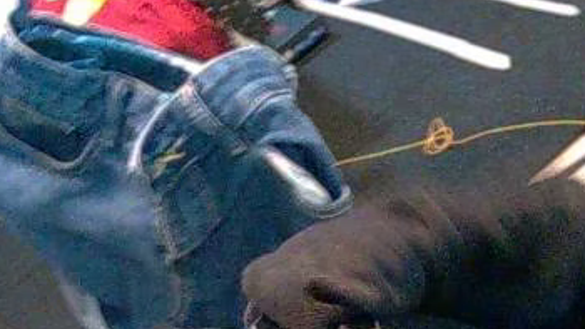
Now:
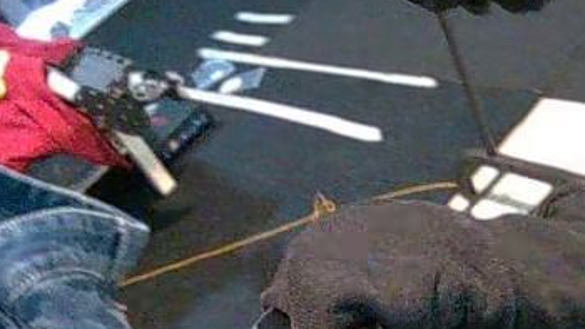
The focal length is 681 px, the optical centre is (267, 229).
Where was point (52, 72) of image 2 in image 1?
out of view
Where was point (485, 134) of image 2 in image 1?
out of view
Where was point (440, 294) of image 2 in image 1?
on the gripper
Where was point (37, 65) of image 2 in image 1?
out of view
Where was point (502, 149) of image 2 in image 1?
out of view
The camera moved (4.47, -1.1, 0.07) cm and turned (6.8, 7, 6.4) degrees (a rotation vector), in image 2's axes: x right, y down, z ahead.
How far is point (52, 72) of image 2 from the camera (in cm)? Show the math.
Same point in image 1: out of view, so can't triangulate
Depth by eye ≈ 137.4 cm
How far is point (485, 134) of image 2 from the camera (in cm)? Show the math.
Same point in image 1: out of view, so can't triangulate
Depth by eye ≈ 111.9 cm
